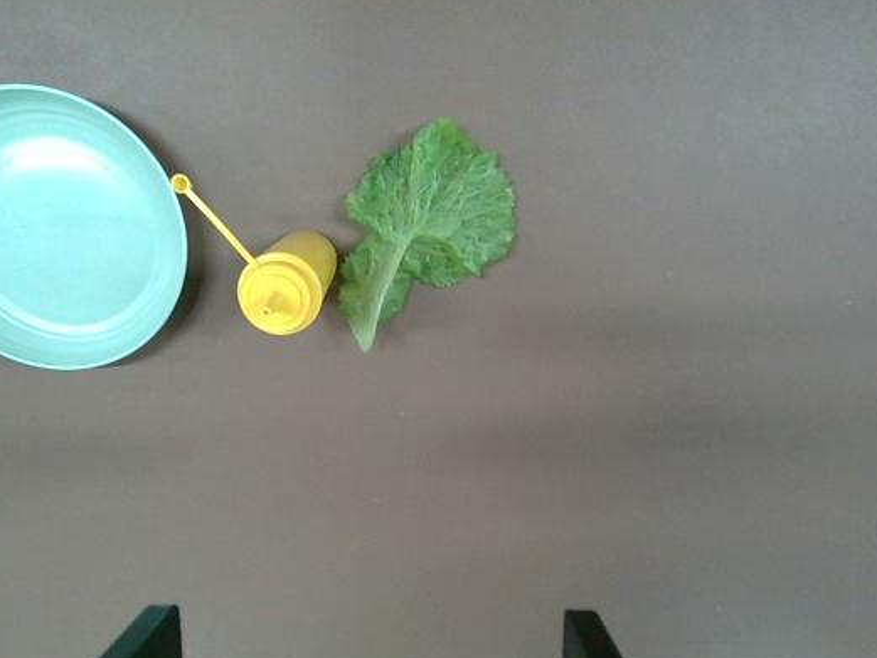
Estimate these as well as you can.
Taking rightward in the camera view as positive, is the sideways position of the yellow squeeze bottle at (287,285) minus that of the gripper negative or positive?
negative

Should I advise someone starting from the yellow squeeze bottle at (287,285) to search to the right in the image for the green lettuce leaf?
yes

